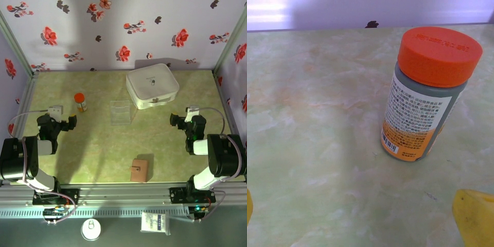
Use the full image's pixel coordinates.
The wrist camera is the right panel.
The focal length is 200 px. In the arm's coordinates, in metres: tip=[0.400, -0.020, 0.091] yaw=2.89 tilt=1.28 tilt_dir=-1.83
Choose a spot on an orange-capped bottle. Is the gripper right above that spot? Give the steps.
Orange-capped bottle: at (426, 98)
Spot straight below the gripper: (349, 235)
Offset right in the picture ≈ 0.049 m
Offset up in the picture ≈ 0.061 m
Picture right, in the arm's axes = (cos(yaw), sin(yaw)) = (cos(2.89), sin(2.89)) = (-0.969, 0.249)
Picture up, in the arm's axes = (-sin(yaw), cos(yaw)) = (-0.249, -0.969)
Move = offset right × picture right + offset up × picture up = 0.049 × (-0.969, 0.249) + 0.061 × (-0.249, -0.969) = (-0.063, -0.047) m
Goal = tip + move = (0.400, -0.020) + (-0.063, -0.047) = (0.337, -0.067) m
Distance to move = √((-0.063)² + (-0.047)²) = 0.079 m
Lined up (within 0.02 m)? 0.079 ≥ 0.02, so no
